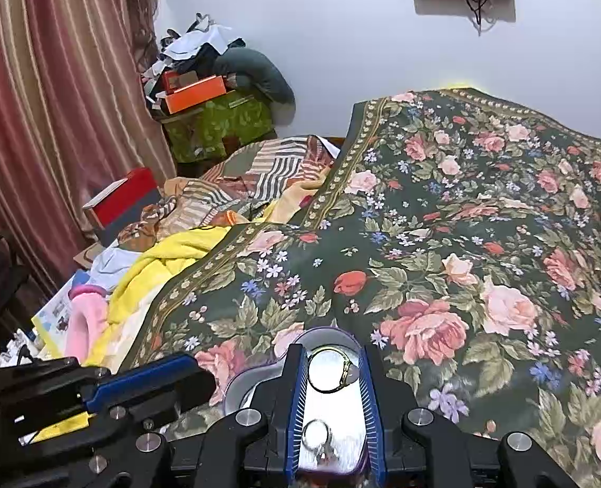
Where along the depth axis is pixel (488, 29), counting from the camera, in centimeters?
93cm
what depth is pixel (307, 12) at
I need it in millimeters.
1284mm
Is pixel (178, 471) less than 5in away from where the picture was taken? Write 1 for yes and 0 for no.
1
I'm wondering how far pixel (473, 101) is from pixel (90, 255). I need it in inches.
51in
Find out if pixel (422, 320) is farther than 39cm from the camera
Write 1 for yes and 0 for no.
0
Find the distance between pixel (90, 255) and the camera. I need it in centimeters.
105cm
